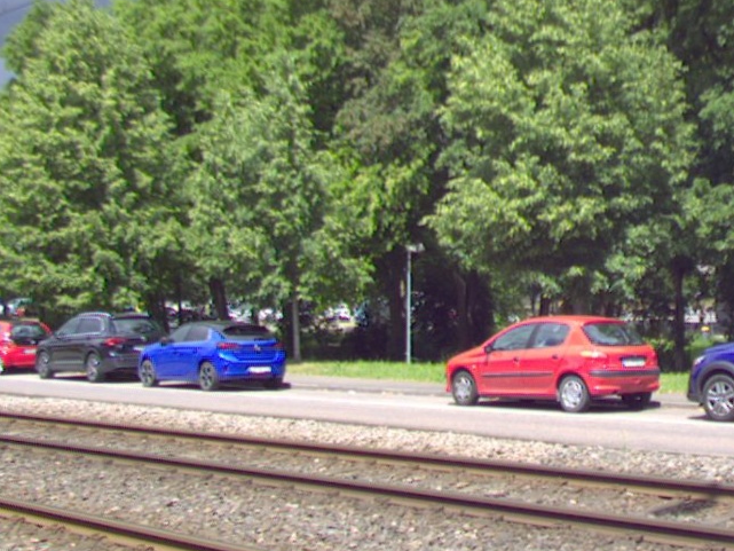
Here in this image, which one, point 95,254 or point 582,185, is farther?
point 95,254

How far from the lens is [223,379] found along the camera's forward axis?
2397cm

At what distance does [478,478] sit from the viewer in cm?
1063

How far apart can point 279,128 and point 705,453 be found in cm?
1999

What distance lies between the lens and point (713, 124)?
26269mm

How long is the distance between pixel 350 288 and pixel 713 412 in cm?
1636

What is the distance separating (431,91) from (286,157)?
5.85 metres

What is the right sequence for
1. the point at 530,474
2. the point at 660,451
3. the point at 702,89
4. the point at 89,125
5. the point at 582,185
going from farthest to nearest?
the point at 89,125
the point at 702,89
the point at 582,185
the point at 660,451
the point at 530,474

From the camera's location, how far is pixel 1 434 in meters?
17.5

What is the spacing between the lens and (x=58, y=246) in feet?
118

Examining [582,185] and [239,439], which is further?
[582,185]

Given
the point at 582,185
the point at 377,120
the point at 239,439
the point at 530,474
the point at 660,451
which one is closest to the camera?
the point at 530,474

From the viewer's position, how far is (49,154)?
35524mm

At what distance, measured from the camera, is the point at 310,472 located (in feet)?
38.7

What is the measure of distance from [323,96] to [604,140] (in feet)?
52.2

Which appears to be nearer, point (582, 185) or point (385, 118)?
point (582, 185)

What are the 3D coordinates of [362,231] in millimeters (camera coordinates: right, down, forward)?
(-33, -1068, 29188)

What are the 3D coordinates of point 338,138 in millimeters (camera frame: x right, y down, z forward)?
(-766, -4086, 35814)

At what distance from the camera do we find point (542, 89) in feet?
68.6

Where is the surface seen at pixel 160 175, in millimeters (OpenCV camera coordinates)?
(-6382, -3058, 38032)

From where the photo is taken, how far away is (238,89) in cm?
3600

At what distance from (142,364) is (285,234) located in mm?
4739

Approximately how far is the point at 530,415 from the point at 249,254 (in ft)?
42.7
